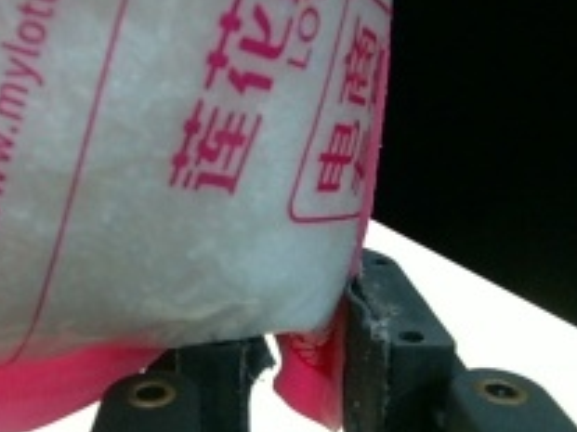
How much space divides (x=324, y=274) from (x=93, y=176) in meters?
0.036

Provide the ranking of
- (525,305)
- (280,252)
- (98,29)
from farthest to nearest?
(525,305), (280,252), (98,29)

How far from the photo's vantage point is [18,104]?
0.059 metres

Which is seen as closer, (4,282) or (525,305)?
(4,282)

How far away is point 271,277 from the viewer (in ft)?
0.265

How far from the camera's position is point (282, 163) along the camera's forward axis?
0.075 m

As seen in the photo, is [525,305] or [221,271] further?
[525,305]

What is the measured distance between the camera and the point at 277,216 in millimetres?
77

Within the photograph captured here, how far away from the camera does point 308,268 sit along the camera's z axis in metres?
0.084

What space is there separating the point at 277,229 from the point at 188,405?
0.97 inches

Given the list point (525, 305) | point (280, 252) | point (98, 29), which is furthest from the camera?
point (525, 305)

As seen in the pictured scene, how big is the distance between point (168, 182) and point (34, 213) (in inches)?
0.59

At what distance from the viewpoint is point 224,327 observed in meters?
0.081

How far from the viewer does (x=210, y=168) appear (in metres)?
0.071

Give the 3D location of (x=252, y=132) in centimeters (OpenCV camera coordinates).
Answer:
(-0.4, -1.0, 7.1)

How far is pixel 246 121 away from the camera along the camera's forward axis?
70 mm

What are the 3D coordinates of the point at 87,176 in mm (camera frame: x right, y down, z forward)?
(-22, -4, 64)

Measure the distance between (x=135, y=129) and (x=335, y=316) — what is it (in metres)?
0.045

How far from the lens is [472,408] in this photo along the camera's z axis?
0.229ft

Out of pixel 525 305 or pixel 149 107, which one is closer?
pixel 149 107

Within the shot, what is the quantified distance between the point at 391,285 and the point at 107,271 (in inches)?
1.76

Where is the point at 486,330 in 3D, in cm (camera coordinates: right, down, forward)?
(9.6, 5.6, 30.1)
